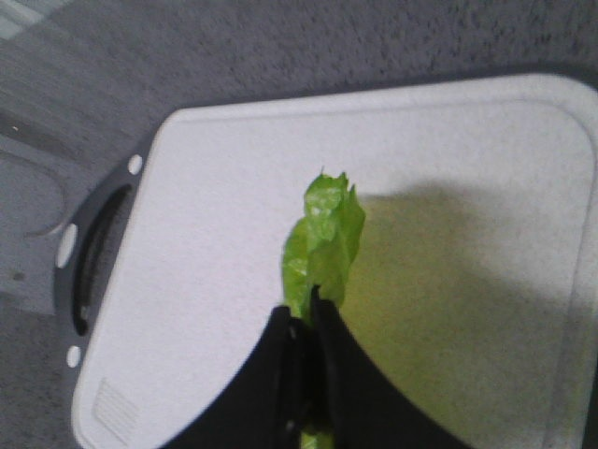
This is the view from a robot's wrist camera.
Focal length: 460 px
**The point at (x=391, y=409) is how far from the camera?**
7 centimeters

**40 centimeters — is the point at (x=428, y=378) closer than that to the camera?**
Yes

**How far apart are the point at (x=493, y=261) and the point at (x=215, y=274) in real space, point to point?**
15 centimeters

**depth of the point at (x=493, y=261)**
16 centimeters

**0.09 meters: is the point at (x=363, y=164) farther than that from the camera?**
Yes

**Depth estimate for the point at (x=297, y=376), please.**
9 centimeters

